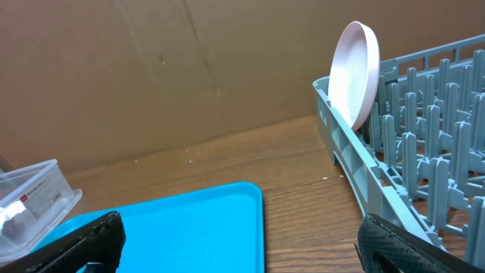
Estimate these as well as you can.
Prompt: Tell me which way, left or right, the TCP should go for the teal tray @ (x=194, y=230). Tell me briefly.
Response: Going by the photo, left.

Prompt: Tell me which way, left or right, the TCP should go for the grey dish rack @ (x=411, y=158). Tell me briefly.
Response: Going by the photo, right.

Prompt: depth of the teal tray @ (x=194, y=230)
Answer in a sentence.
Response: Its depth is about 14.6 in.

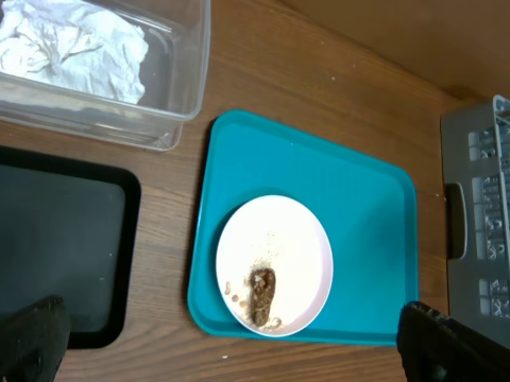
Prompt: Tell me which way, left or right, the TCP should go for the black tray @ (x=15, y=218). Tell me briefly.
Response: Going by the photo, left.

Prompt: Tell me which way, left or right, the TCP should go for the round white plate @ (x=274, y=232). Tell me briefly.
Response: Going by the photo, right.

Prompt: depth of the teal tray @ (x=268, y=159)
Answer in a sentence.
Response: Its depth is about 20.2 in.

